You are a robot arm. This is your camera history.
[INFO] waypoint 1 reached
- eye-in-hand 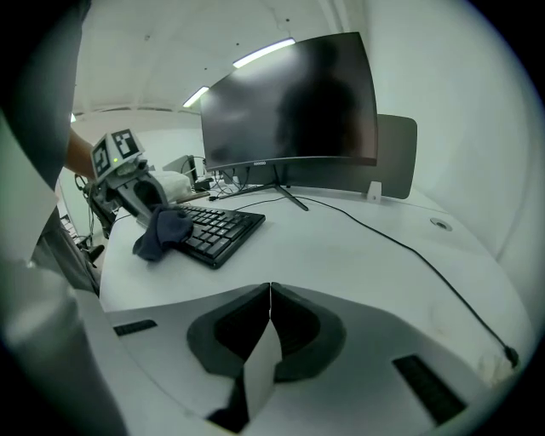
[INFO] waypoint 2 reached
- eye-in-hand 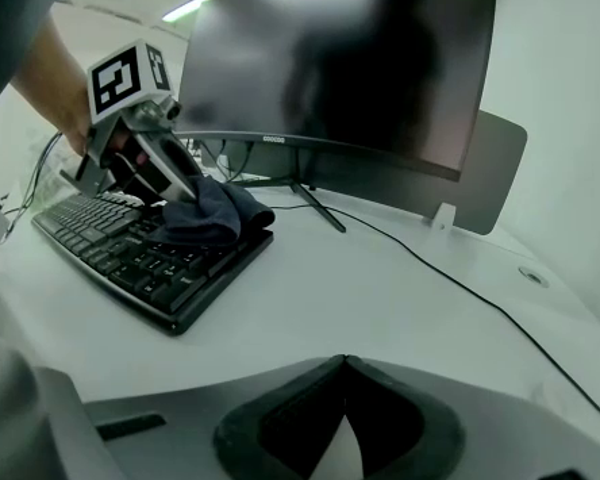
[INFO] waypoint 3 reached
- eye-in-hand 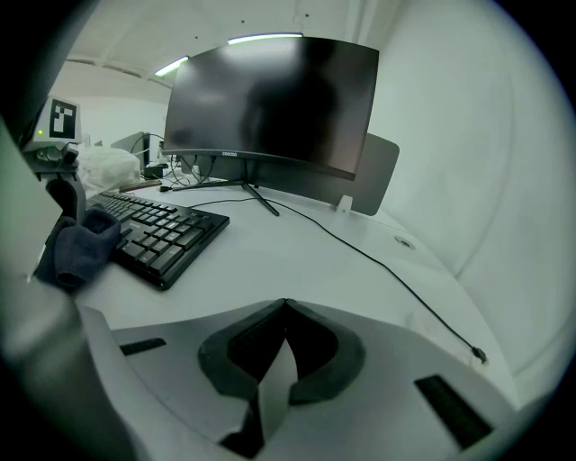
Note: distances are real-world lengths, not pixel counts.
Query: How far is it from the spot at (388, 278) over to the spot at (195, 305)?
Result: About 23.7 cm.
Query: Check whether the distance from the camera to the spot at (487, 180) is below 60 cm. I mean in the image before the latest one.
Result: Yes.
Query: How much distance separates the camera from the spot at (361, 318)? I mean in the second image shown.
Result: About 14.0 cm.
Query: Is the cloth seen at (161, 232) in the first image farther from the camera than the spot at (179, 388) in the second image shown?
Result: Yes.
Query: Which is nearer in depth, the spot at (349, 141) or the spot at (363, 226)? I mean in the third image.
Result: The spot at (349, 141).
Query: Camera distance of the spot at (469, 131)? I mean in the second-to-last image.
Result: About 21.1 cm.
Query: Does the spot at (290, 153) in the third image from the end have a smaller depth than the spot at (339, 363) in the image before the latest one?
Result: No.
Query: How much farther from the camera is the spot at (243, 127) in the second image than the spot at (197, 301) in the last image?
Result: 27.9 cm.
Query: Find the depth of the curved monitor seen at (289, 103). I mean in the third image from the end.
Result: About 26.5 cm.
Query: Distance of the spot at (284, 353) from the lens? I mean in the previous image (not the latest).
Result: About 11.2 cm.
